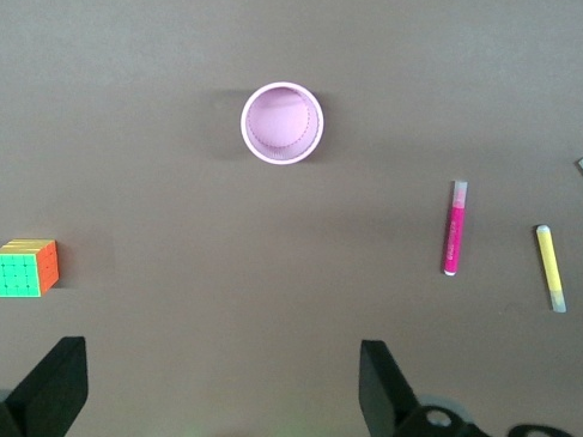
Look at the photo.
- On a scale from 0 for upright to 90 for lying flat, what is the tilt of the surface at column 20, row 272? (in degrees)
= 90
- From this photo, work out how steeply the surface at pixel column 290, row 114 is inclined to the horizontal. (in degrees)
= 17
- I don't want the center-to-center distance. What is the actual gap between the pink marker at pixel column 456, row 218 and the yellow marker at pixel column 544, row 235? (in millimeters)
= 102
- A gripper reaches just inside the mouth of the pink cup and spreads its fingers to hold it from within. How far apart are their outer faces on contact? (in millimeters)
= 81
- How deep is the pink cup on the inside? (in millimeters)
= 88
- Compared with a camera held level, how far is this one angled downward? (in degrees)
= 74
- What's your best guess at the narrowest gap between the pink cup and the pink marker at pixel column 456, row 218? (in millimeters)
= 208
